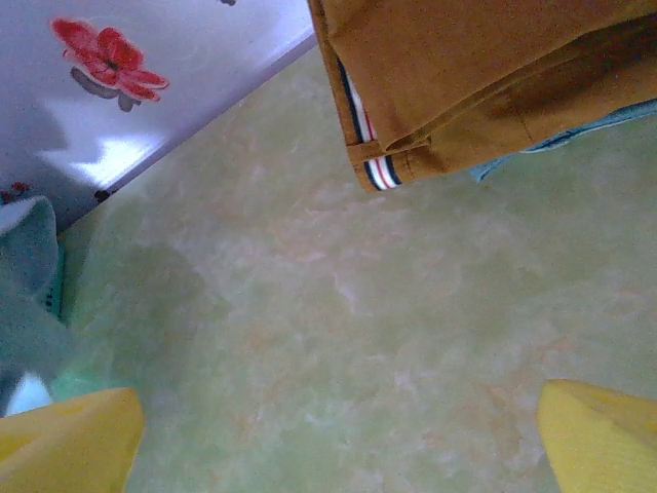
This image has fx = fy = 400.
- 60 cm — is point (586,261) closer than that to the camera?
1. No
2. Yes
- 2. Yes
- Which sits further from the lens, point (419,292) or point (206,349)?
1. point (206,349)
2. point (419,292)
- 1. point (206,349)
- How far into the scene is point (499,194), counting from the camera?
1. 51.1 cm
2. 27.9 cm
- 2. 27.9 cm
